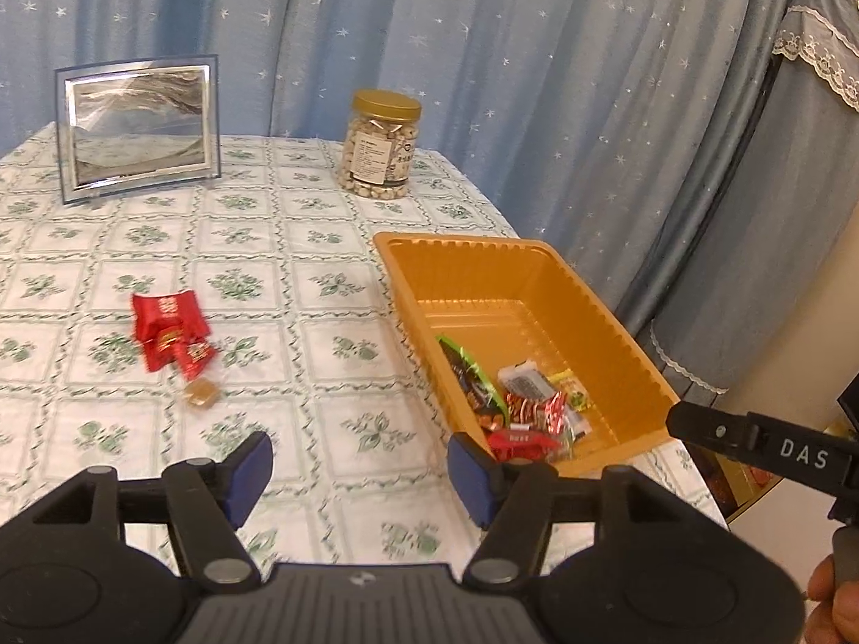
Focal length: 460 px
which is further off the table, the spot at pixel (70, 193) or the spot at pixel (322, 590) The spot at pixel (322, 590)
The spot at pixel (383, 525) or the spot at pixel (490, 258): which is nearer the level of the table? The spot at pixel (383, 525)
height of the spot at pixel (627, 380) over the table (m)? 0.046 meters
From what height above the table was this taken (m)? 0.272 meters
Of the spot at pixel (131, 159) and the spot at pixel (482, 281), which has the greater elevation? The spot at pixel (131, 159)
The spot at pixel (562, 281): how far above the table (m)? 0.055 meters
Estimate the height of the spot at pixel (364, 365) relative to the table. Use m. 0.000 meters
